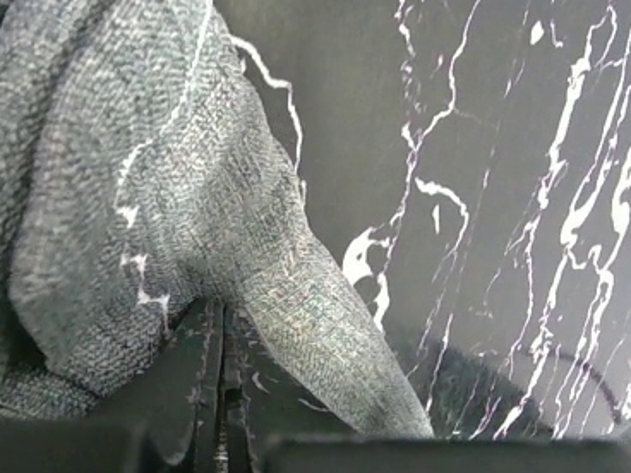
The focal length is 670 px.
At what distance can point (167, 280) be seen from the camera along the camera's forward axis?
126 mm

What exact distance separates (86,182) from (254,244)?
48 millimetres

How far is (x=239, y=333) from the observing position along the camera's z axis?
0.393 ft

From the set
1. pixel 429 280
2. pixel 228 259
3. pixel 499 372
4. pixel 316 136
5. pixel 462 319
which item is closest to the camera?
pixel 228 259

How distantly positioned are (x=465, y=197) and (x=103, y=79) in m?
0.150

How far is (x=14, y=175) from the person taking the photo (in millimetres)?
92

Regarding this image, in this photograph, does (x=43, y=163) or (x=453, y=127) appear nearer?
(x=43, y=163)

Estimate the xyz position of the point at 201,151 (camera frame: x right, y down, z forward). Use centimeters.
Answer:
(-2.1, -1.6, 12.3)

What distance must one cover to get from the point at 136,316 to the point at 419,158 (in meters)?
0.106

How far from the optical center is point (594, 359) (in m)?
0.378

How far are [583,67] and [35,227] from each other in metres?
0.209

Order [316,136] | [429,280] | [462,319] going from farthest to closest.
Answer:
[462,319] → [429,280] → [316,136]

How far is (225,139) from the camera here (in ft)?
0.418

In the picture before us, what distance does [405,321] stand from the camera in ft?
0.751

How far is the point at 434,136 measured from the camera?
0.655ft

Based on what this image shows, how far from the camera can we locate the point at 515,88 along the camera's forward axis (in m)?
0.219

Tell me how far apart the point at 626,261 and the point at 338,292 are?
24.2 centimetres

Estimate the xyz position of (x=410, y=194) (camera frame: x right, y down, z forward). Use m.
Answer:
(0.027, -0.012, 0.202)

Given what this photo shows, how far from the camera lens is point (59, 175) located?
0.095 meters

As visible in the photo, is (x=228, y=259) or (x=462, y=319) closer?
(x=228, y=259)

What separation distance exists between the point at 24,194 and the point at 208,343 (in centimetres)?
3.9

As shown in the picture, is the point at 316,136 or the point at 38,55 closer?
the point at 38,55

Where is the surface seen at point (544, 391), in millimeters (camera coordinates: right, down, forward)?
(112, 77, 347)
